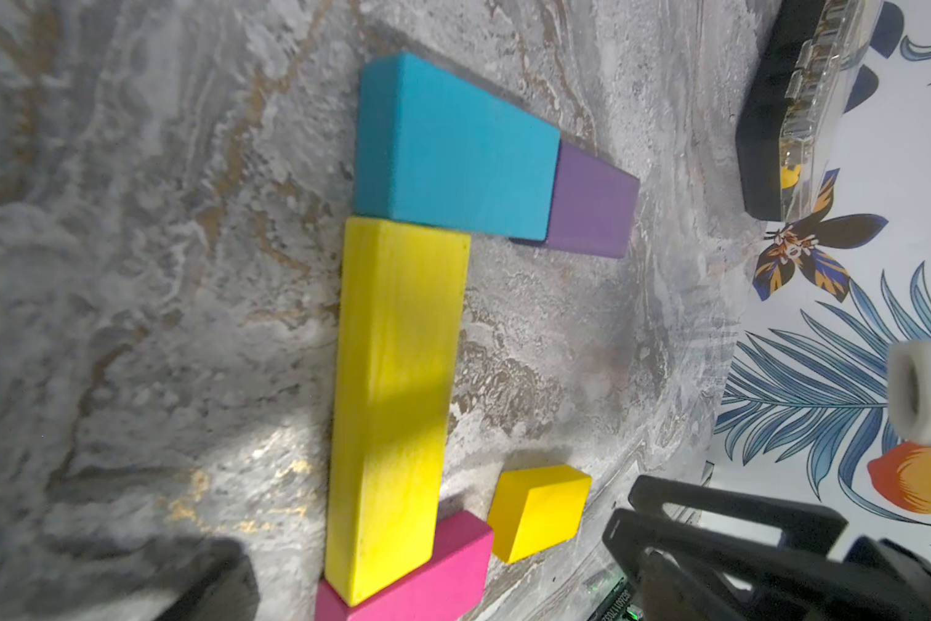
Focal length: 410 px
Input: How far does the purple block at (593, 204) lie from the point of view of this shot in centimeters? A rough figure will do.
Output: 14 cm
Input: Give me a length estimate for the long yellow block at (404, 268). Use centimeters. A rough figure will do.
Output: 9 cm
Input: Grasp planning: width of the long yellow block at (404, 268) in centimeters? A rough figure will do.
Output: 3 cm
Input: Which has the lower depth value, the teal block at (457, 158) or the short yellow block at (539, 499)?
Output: the teal block
